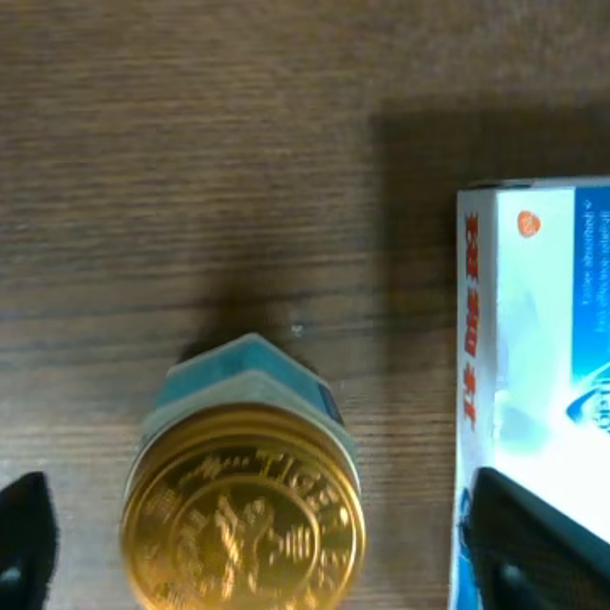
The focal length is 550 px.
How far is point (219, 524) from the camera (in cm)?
8.5
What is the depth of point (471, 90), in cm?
12.4
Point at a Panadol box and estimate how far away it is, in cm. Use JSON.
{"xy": [600, 256], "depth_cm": 10.4}
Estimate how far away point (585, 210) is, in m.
0.103
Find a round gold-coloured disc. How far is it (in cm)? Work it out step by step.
Pixel: (243, 531)
Edge pixels: (122, 520), (361, 520)
Span in the image = 361 − 122 = 239 px
True span ≈ 3.7 cm
Depth = focal length × true span / span in the image = 550 × 3.7 / 239 = 8.5 cm
